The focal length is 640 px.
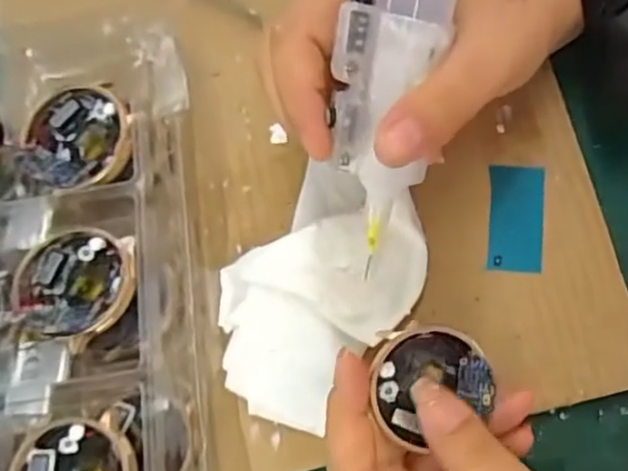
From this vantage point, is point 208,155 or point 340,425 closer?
point 340,425

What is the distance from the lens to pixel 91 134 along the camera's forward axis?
289mm

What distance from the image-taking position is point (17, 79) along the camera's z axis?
0.314 metres

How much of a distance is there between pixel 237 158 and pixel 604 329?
17.9 cm

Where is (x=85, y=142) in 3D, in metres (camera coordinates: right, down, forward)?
(-0.089, -0.036, 0.289)

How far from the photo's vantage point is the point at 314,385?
0.257 m

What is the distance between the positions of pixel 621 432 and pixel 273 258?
0.528ft

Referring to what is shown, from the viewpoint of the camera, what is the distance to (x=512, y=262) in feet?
0.871

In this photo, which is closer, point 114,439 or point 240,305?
point 114,439

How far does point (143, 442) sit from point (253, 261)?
0.266 feet

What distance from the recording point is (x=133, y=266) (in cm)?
26.2

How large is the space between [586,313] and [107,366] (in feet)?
0.641

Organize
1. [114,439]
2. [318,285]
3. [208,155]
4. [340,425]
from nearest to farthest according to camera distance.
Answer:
[340,425] → [114,439] → [318,285] → [208,155]

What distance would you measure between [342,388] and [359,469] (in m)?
0.027

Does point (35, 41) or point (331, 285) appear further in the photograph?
point (35, 41)

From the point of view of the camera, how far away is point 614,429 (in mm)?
243

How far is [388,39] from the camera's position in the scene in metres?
0.212

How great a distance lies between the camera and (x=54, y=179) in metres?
0.276

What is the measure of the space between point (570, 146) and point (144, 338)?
198 millimetres

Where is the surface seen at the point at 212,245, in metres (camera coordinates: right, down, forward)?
(-0.041, 0.006, 0.292)

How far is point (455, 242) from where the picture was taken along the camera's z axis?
0.275 metres

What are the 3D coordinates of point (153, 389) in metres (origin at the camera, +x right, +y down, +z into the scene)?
(-0.061, 0.062, 0.265)

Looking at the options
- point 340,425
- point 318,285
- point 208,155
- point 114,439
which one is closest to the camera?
point 340,425
